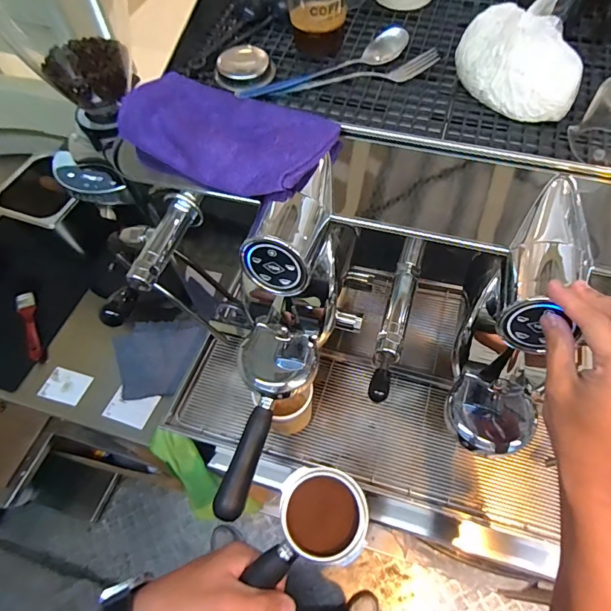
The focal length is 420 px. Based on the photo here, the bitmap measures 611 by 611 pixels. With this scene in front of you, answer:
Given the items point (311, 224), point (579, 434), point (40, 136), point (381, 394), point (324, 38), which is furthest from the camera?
point (40, 136)

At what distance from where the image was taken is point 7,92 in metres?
1.099

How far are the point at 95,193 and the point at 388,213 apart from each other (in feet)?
2.131

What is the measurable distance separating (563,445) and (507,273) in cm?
15.7

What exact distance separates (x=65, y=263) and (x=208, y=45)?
55.0 cm

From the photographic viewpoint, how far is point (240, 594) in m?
0.323

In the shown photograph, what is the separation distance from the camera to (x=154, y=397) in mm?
757

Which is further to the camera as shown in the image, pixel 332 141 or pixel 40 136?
pixel 40 136

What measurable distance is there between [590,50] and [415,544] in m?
0.922

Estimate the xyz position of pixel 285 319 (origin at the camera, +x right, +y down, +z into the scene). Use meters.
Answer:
(-0.021, 0.019, 0.489)

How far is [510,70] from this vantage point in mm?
415

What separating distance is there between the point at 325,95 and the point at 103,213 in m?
0.461

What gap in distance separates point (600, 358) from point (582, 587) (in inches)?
6.63

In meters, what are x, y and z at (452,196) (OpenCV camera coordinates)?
(0.333, -0.239, 0.937)

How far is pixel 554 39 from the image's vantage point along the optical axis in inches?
15.91

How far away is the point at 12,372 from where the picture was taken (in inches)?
41.78

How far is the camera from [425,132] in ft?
1.450

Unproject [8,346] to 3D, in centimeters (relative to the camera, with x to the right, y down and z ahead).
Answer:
(-69.1, 10.2, 103.0)

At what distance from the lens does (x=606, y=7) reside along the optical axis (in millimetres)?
461

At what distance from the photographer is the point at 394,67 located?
488 mm

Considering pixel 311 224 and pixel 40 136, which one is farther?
pixel 40 136

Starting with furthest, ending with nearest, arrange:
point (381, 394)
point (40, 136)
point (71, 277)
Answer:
point (40, 136) > point (71, 277) > point (381, 394)

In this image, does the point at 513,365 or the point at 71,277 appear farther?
the point at 71,277
